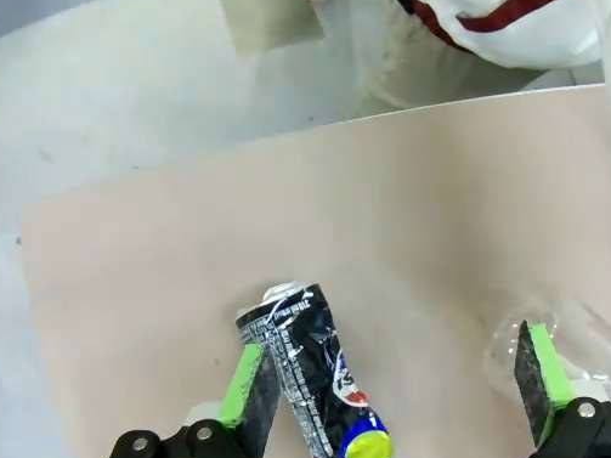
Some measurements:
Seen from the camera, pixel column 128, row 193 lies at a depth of 25.3 centimeters.
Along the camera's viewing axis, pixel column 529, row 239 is 24.8 centimeters out.
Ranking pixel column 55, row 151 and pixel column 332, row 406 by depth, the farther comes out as pixel column 55, row 151.
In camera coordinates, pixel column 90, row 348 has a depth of 24.4 centimeters.
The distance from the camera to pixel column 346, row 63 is 113.1 centimeters.
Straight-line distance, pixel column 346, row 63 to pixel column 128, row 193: 99.9 centimeters.
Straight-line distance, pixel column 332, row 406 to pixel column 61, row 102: 128.5 centimeters.
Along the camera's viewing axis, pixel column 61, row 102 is 113.7 centimeters out.
